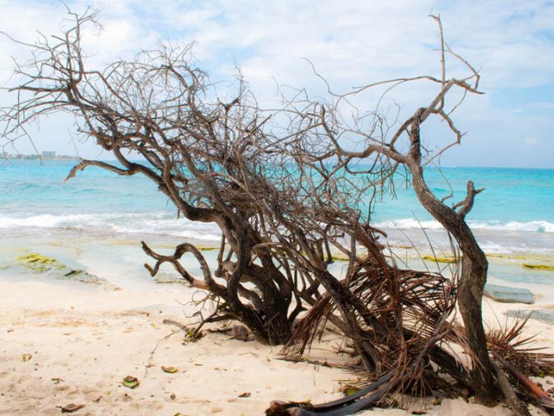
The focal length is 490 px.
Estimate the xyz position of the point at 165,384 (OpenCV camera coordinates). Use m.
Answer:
(-0.89, 1.41, 3.89)

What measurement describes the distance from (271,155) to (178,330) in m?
2.28

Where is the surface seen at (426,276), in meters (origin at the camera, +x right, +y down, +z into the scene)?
(1.18, 0.54, 3.85)

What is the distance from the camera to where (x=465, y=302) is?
3198 millimetres

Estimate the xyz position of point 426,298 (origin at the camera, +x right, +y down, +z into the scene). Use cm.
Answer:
(119, 73, 389)

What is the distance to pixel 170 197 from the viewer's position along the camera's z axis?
455 cm

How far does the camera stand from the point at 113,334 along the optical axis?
534cm

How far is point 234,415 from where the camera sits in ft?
11.0

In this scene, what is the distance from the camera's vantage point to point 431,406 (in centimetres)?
341

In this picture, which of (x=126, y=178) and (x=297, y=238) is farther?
(x=126, y=178)

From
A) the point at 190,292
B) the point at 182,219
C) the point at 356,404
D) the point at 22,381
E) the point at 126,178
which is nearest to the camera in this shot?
the point at 356,404

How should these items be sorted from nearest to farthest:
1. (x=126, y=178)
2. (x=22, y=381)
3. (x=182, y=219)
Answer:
(x=22, y=381)
(x=182, y=219)
(x=126, y=178)

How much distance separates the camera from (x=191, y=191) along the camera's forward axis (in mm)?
4512

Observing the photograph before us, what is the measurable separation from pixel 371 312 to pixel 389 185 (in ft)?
3.93

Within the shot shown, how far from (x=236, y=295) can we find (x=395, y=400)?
6.28 ft

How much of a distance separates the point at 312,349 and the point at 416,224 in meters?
16.1

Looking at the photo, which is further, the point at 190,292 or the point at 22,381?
the point at 190,292

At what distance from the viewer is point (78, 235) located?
14549 millimetres

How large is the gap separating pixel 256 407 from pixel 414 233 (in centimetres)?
1427

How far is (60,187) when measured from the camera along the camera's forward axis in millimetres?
31229

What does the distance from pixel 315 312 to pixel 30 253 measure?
29.6 feet

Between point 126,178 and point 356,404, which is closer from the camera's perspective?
point 356,404

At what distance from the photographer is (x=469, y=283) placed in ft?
10.4
